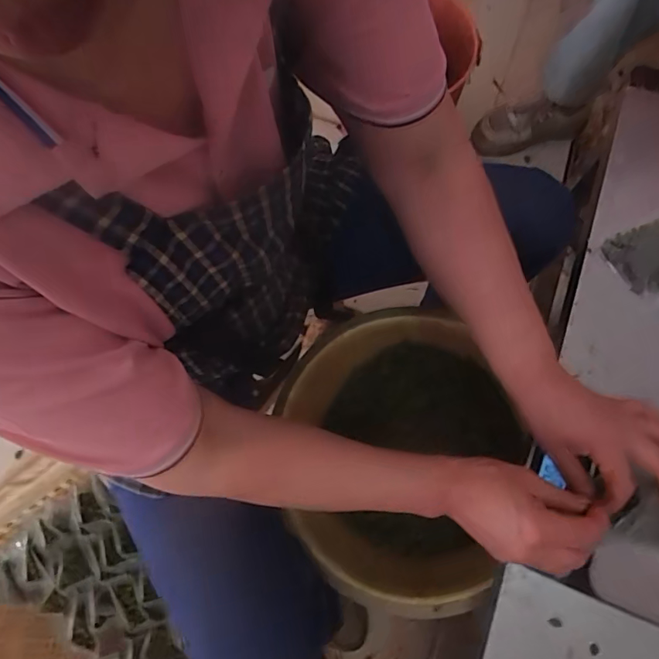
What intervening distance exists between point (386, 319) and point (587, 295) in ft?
0.786

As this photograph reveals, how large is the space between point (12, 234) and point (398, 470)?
31.4 centimetres

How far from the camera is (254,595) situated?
471mm

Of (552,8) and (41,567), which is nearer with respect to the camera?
(41,567)

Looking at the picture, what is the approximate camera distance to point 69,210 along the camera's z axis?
221mm

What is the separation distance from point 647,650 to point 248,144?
1.862 ft

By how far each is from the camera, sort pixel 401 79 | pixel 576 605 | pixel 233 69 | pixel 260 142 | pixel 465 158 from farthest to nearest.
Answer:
pixel 576 605
pixel 465 158
pixel 401 79
pixel 260 142
pixel 233 69

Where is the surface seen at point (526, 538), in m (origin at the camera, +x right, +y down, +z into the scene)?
(0.151, 0.160, 0.357)

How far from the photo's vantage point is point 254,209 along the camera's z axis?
0.294 metres

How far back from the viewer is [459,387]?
2.147 feet

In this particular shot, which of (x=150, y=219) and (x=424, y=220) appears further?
(x=424, y=220)

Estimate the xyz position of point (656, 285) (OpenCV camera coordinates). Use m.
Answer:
(0.371, -0.050, 0.529)

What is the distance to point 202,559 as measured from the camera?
47.2cm

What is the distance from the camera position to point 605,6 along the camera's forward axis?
2.630 ft

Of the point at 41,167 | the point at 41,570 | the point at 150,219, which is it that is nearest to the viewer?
the point at 41,167

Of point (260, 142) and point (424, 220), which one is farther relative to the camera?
point (424, 220)

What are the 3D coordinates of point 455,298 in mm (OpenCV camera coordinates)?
(116, -28, 426)

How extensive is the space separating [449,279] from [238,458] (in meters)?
0.236

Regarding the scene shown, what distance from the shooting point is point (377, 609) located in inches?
33.33

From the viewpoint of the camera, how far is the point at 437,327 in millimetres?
646

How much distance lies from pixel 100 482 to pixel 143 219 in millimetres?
556

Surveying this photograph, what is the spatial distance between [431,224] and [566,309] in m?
0.238

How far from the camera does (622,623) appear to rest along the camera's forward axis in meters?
0.447
